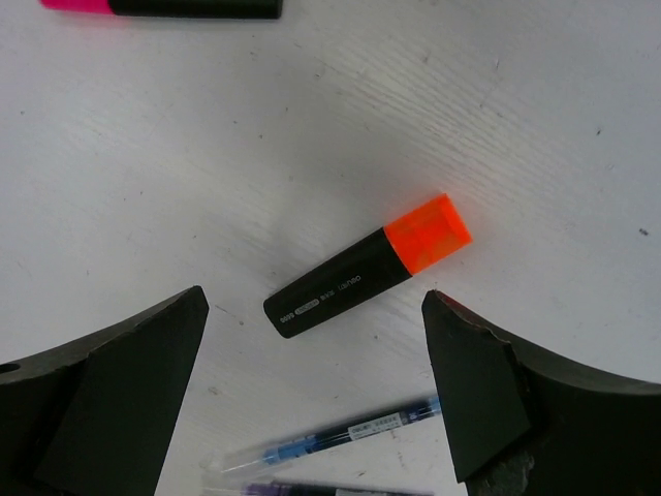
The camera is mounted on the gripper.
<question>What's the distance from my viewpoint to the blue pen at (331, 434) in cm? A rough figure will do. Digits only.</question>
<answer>23</answer>
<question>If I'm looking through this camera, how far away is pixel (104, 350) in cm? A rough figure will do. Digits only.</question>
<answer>9</answer>
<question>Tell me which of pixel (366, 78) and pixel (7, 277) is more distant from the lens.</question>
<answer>pixel (7, 277)</answer>
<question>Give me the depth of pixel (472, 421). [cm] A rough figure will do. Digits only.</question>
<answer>10</answer>
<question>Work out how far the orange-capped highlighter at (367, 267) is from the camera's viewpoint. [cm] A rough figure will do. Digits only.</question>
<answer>19</answer>
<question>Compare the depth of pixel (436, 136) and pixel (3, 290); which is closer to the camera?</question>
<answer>pixel (436, 136)</answer>
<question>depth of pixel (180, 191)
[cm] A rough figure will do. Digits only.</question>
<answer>20</answer>
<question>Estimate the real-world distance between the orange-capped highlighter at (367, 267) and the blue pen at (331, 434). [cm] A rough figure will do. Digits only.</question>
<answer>10</answer>
